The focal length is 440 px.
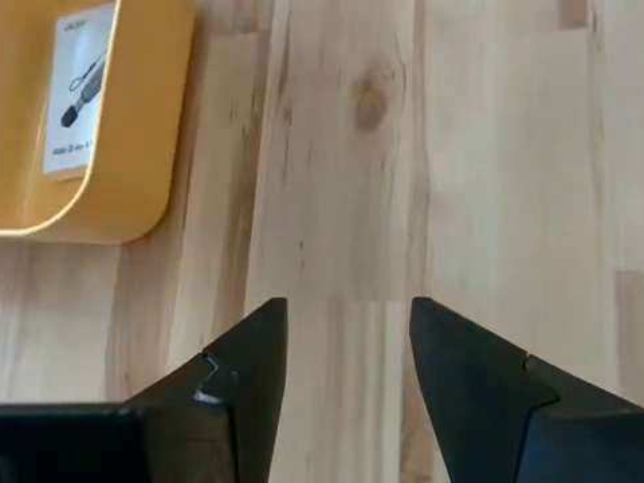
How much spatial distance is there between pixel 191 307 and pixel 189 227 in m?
0.049

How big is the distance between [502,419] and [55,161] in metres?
0.312

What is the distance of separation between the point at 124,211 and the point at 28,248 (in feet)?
0.394

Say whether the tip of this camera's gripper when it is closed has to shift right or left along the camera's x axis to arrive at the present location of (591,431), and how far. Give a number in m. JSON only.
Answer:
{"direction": "right", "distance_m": 0.022}

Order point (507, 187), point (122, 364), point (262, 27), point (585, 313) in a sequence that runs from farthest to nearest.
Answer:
point (262, 27)
point (122, 364)
point (507, 187)
point (585, 313)

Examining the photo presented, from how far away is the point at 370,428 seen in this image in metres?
0.215

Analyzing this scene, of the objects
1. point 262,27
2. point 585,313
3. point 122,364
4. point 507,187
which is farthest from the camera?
point 262,27

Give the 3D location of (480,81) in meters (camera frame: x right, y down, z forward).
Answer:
(0.087, -0.088, 0.239)

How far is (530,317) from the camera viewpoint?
20.8 centimetres

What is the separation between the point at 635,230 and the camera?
204 mm

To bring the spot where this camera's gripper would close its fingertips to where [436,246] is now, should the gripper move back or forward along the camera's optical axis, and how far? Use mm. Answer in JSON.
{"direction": "forward", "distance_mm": 117}

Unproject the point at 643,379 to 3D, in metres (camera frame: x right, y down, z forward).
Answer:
(0.142, 0.061, 0.191)

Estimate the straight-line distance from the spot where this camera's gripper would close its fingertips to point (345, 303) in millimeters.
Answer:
123

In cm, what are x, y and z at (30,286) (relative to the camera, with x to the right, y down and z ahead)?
(-19.5, 3.0, 28.6)

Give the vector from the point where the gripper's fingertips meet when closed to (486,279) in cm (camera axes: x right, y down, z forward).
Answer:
(7.3, -0.1, 10.7)

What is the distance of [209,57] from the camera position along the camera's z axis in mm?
288

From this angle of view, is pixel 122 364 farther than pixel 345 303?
Yes

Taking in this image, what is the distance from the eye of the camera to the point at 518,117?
0.229m

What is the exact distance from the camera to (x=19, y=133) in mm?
299

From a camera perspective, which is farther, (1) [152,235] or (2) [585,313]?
(1) [152,235]

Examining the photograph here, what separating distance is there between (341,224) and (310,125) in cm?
6.5

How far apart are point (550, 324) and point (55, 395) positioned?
0.285 m

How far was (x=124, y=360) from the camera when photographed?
25.7 centimetres

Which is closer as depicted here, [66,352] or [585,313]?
[585,313]

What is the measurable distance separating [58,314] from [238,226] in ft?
0.440

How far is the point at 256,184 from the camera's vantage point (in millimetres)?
259

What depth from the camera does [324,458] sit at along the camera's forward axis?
217 millimetres
